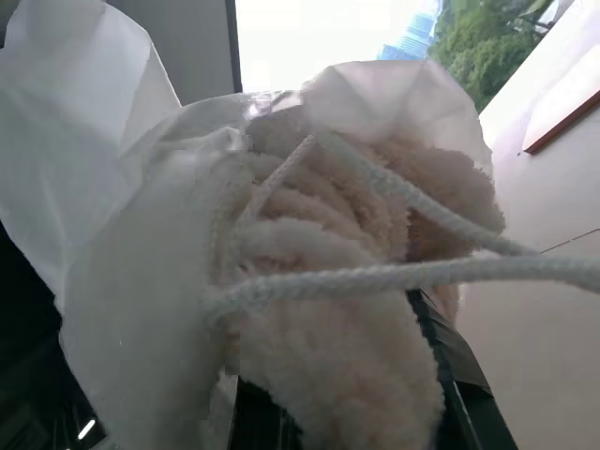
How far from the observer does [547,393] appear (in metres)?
0.123

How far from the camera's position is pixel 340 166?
0.228ft

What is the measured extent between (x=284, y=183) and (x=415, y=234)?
0.031 metres

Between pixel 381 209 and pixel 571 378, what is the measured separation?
0.326ft

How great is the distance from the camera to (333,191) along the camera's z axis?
6.9 cm

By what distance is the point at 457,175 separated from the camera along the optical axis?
8.0 centimetres

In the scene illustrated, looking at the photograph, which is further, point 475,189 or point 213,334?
point 475,189

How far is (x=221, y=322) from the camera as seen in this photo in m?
0.057

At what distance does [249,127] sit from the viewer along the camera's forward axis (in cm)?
7.7

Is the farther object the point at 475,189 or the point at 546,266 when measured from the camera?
the point at 475,189

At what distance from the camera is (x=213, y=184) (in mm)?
68

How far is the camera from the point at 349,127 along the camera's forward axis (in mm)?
79

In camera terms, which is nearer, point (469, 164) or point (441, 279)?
point (441, 279)

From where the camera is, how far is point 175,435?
63 mm

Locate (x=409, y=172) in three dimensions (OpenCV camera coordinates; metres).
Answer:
(0.026, -0.013, 0.079)

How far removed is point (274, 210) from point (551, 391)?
0.120 m

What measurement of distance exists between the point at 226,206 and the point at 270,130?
0.83 inches

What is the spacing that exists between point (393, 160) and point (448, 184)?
13 mm

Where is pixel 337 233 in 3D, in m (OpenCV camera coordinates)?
(0.008, 0.000, 0.064)

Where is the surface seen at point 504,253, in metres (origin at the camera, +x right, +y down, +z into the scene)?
(0.041, 0.004, 0.069)

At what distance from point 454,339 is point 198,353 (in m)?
0.045
